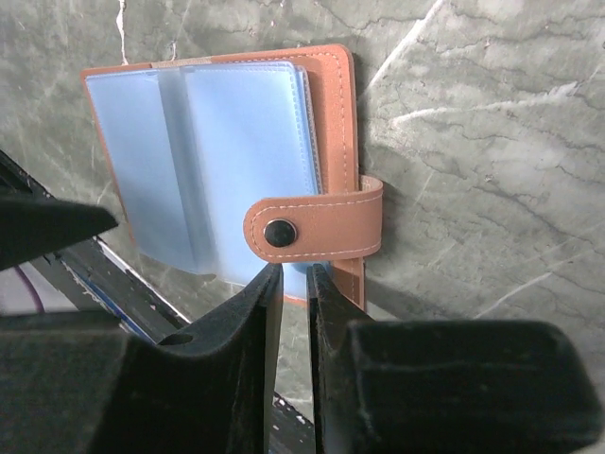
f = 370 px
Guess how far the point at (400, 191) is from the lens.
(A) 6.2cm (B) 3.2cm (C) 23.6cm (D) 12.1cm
D

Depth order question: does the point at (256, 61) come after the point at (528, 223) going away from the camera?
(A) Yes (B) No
A

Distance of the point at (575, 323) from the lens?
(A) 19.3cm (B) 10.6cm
B

